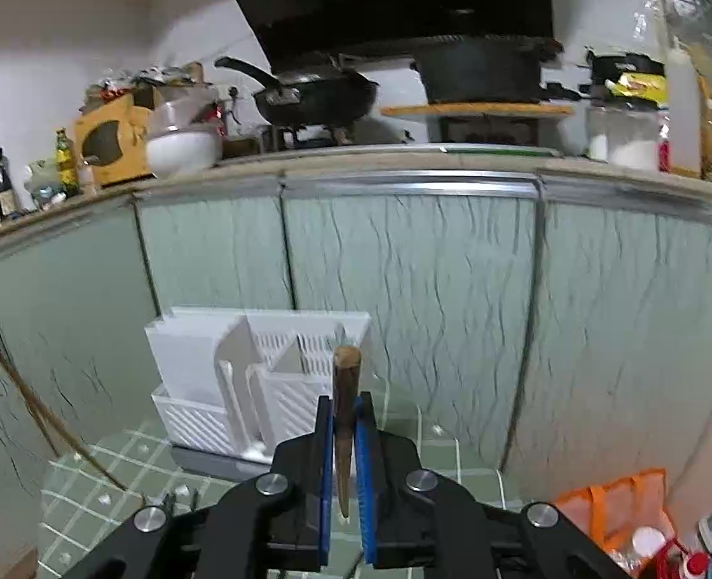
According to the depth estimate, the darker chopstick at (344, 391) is 0.105 metres from the camera.
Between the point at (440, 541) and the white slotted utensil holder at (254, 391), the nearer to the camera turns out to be the point at (440, 541).
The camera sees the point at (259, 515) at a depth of 0.066 metres.
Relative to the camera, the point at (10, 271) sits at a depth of 0.564 metres.
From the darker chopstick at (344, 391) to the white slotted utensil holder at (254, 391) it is 0.266 metres.
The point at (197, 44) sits 1.257 metres from the camera.
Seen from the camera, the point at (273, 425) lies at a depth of 0.366 metres.
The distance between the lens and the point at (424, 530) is 0.068 metres.
